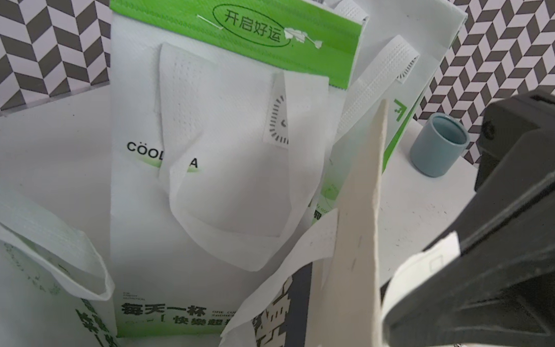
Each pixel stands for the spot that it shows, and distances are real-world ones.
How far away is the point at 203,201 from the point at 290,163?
2.17 inches

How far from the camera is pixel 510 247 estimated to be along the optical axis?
8.6cm

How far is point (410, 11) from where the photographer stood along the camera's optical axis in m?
0.28

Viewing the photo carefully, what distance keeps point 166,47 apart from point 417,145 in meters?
0.45

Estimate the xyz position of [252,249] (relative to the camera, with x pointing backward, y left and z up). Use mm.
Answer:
(-216, 14, -46)

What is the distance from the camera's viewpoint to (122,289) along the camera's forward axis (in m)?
0.25

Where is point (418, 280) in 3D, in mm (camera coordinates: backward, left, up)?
(-95, -42, -30)

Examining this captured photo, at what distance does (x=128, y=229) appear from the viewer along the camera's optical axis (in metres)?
0.22

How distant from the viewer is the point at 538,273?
3.35 inches

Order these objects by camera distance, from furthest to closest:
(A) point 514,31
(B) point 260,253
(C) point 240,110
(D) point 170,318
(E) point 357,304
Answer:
1. (A) point 514,31
2. (D) point 170,318
3. (B) point 260,253
4. (C) point 240,110
5. (E) point 357,304

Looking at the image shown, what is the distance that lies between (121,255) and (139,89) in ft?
0.35

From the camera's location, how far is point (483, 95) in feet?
1.97

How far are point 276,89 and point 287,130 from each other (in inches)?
0.83

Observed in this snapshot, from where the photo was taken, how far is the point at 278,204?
0.21 metres

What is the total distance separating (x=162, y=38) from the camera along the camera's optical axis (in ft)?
0.57

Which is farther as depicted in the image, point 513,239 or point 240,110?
point 240,110

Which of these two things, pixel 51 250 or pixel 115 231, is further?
pixel 115 231

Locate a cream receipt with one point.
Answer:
(358,253)
